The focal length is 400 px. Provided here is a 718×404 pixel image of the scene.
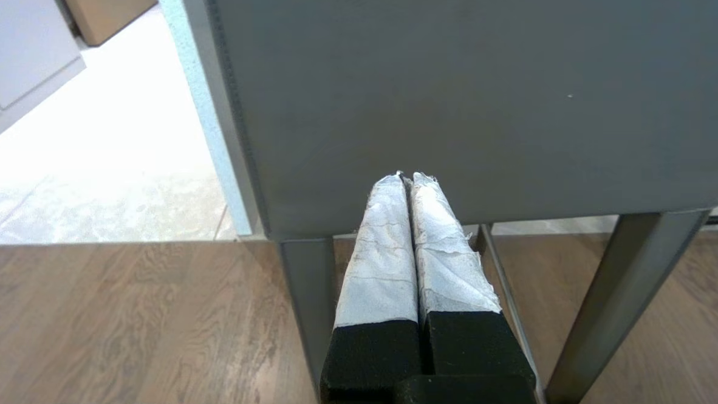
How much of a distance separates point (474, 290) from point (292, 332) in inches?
32.45

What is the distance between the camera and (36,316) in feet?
2.945

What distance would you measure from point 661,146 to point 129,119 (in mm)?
1713

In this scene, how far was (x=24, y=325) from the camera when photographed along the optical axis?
88.4 cm

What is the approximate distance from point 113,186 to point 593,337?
1320mm

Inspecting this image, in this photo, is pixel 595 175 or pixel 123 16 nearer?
pixel 595 175

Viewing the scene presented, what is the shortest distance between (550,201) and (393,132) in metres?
0.142

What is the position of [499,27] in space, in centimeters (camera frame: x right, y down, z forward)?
(7.5, -9.4, 20.9)

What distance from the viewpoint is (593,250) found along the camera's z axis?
39.22 inches

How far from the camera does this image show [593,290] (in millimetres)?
450

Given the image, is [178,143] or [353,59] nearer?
[353,59]

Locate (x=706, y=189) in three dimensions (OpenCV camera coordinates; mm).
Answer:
(279, -10, 305)

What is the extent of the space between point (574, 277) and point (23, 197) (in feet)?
5.201

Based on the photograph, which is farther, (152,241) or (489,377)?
(152,241)

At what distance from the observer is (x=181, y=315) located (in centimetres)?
88.4

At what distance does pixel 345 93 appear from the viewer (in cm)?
22.8

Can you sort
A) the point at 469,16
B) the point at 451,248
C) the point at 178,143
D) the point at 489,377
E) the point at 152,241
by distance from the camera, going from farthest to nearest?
the point at 178,143
the point at 152,241
the point at 469,16
the point at 451,248
the point at 489,377

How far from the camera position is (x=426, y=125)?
24.6 centimetres

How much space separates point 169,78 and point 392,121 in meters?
1.889

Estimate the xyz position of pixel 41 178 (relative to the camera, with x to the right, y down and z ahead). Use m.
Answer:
(-1.017, -0.076, 1.276)

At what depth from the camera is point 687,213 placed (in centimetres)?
32.8

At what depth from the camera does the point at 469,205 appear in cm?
29.4

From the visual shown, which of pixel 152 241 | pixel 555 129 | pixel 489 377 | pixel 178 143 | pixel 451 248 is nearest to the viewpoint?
pixel 489 377
